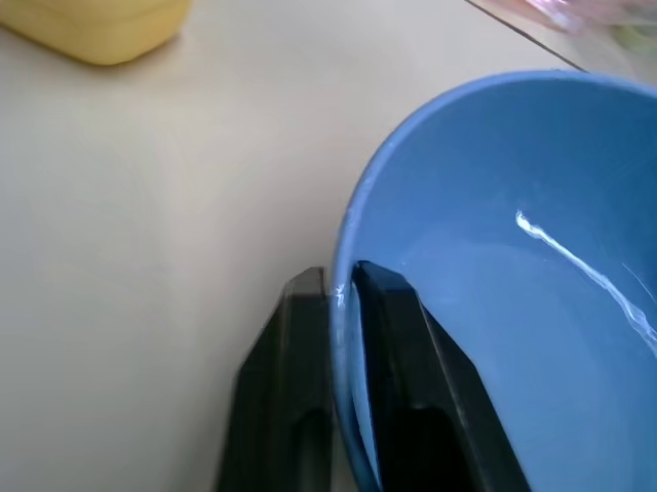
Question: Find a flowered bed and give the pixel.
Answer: I can't see the flowered bed here.

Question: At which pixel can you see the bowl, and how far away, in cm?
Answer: (492,286), 14cm

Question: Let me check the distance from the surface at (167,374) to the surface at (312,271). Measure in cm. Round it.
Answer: Roughly 6cm.

